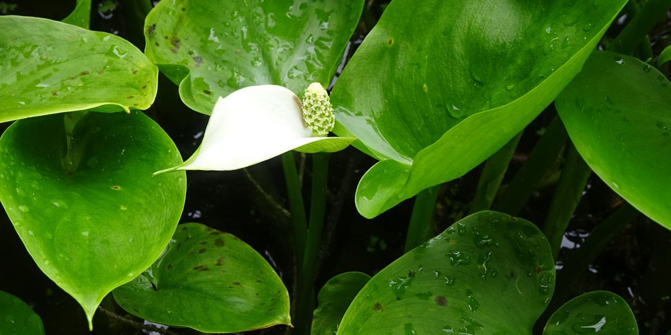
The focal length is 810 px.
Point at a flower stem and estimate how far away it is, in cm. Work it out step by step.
Pixel: (295, 206)
Edges: (288, 151), (302, 265)
Apparent size = √((302 − 288)² + (265 − 151)²) = 115 px
Real size ≈ 4.2 cm
Depth = focal length × real size / apparent size = 810 × 4.2 / 115 = 29.6 cm
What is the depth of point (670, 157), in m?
0.227
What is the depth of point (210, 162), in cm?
19.1
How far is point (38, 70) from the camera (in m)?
0.248
